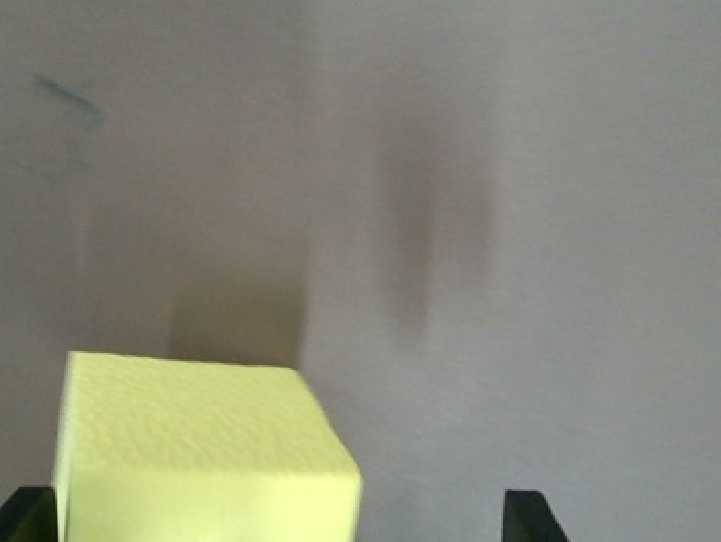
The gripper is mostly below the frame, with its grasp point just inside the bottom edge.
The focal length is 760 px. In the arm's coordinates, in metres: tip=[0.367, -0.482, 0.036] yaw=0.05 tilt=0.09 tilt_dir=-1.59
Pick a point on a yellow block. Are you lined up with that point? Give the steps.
Yellow block: pixel (207, 482)
Spot straight below the gripper: (280, 533)
Gap right in the picture ≈ -0.012 m
Gap up in the picture ≈ 0.024 m
Picture right, in the arm's axes = (cos(yaw), sin(yaw)) = (cos(0.05), sin(0.05)) = (0.999, 0.050)
Picture up, in the arm's axes = (-sin(yaw), cos(yaw)) = (-0.050, 0.999)
Move = gap right * picture right + gap up * picture up = -0.012 * (0.999, 0.050) + 0.024 * (-0.050, 0.999) = (-0.013, 0.023) m
Goal = tip + move = (0.367, -0.482) + (-0.013, 0.023) = (0.354, -0.459) m
Distance to move = sqrt((-0.013)^2 + 0.023^2) = 0.026 m
Lined up (within 0.02 m)? 0.026 >= 0.02, so no
